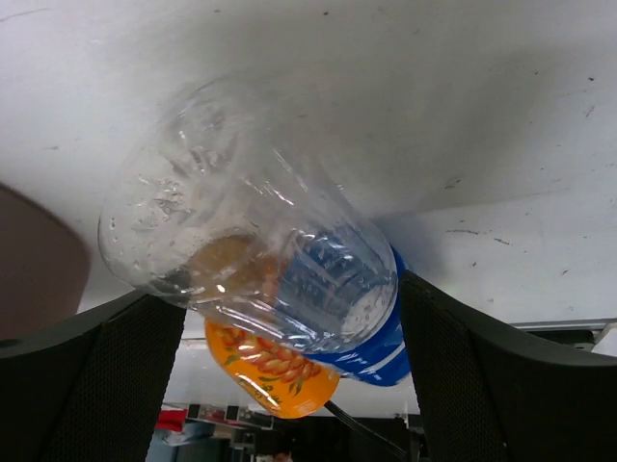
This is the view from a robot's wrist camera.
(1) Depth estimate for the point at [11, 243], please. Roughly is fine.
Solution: 7 in
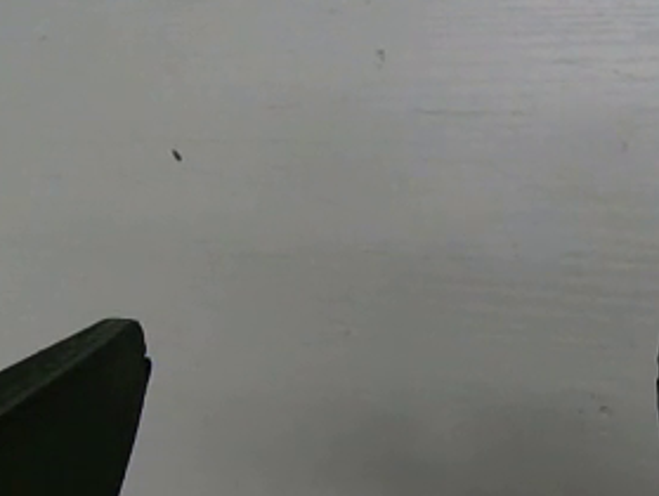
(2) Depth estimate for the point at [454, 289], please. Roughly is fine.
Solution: 11 in
